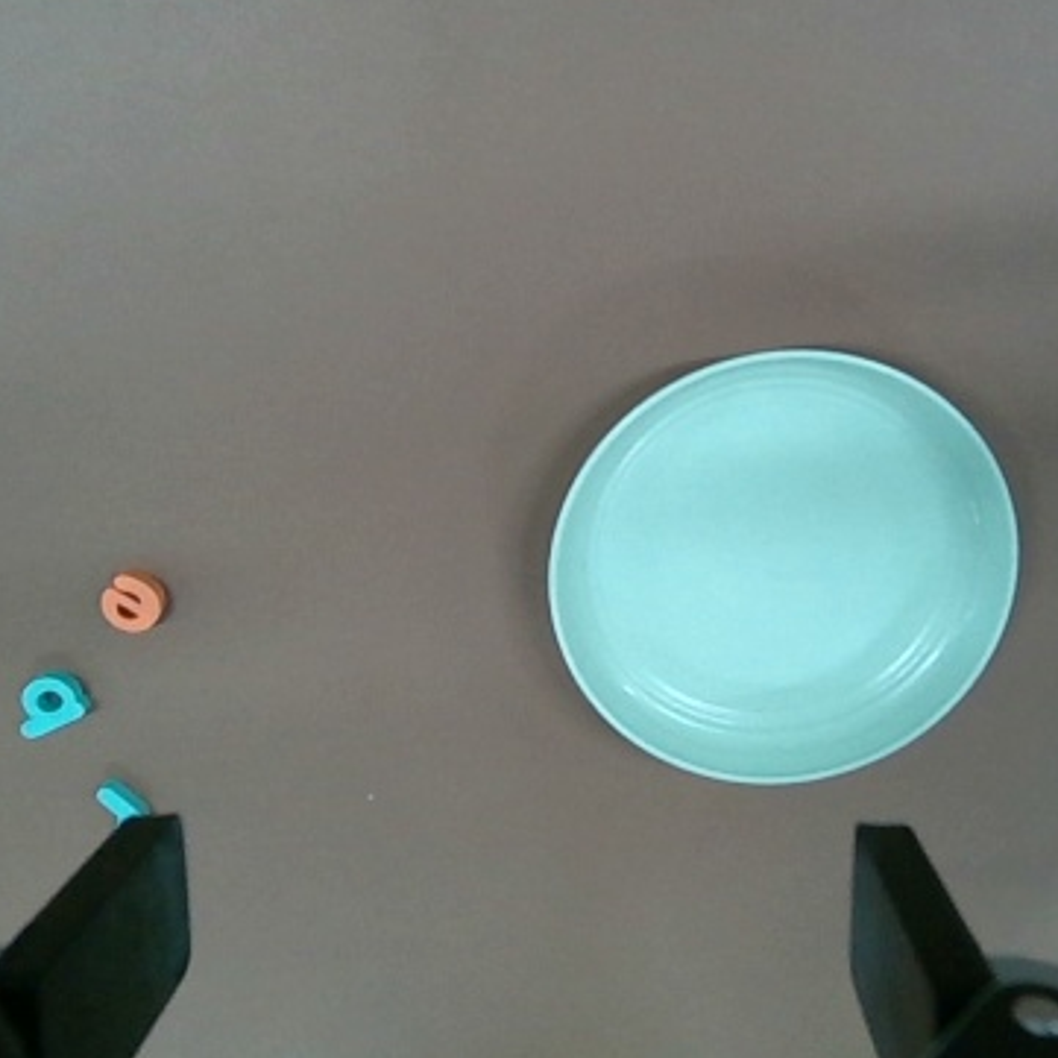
breadth of the blue plate (cm): 20
